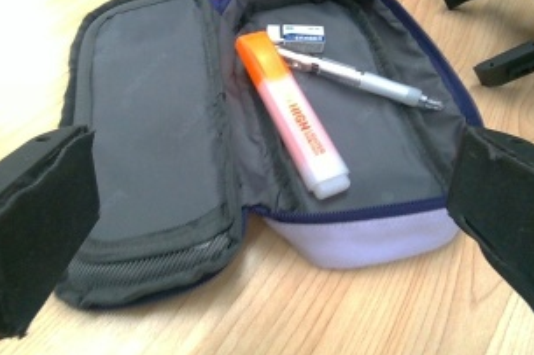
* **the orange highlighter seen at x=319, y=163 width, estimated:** 2.4 cm.
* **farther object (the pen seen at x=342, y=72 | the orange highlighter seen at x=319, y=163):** The pen.
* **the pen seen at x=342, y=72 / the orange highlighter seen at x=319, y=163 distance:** 7.9 cm.
